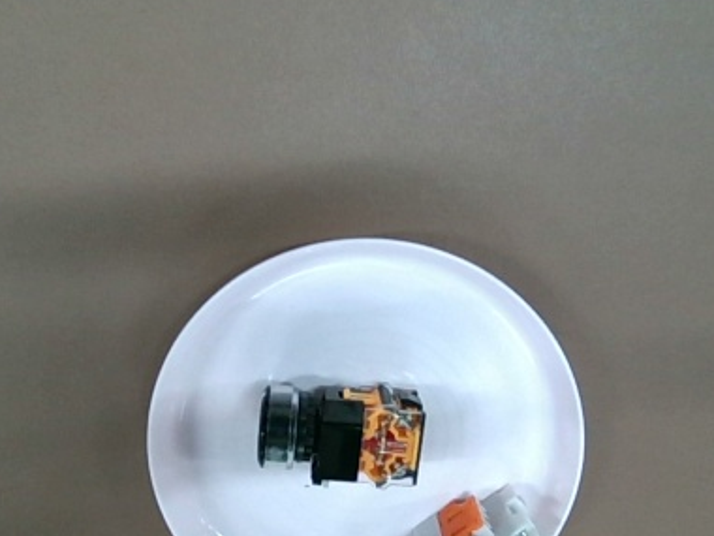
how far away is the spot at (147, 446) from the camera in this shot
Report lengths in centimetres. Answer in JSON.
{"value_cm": 30.1}
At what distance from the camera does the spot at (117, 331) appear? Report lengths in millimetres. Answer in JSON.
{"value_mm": 312}
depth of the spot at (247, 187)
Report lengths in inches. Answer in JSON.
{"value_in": 11.9}
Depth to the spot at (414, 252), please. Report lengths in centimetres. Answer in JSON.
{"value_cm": 29.3}
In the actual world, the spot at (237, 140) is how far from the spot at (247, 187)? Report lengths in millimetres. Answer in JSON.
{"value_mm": 19}
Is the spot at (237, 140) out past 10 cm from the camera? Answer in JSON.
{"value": true}
